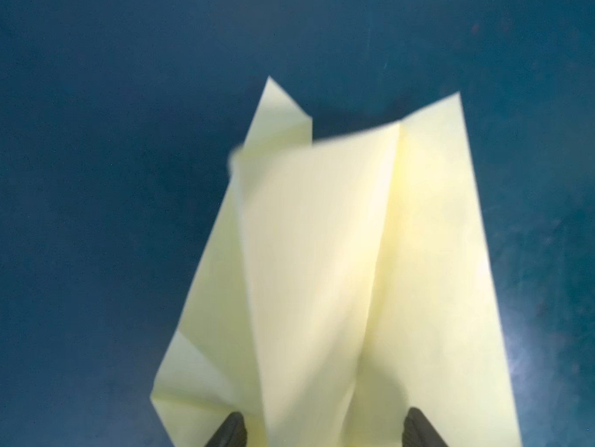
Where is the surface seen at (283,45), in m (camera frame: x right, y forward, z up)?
(-0.004, 0.106, 0.058)

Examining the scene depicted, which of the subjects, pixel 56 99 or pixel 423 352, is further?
pixel 56 99

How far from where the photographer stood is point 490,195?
10.1 cm

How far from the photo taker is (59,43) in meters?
0.115

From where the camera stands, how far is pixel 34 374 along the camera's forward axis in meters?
0.126

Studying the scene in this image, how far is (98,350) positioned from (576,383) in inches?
7.50

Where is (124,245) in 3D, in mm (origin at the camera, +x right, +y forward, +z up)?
(-65, 118, -8)

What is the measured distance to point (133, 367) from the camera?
12.1 cm

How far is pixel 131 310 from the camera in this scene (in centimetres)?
12.0

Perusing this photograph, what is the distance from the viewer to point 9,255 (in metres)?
0.123

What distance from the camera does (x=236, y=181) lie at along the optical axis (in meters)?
0.111

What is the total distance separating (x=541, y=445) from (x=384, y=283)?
0.309 ft

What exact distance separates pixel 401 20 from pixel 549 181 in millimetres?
75

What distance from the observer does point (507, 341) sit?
0.103 metres

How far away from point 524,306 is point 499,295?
1.1cm

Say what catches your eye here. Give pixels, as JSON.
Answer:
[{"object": "plane", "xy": [340, 263]}]
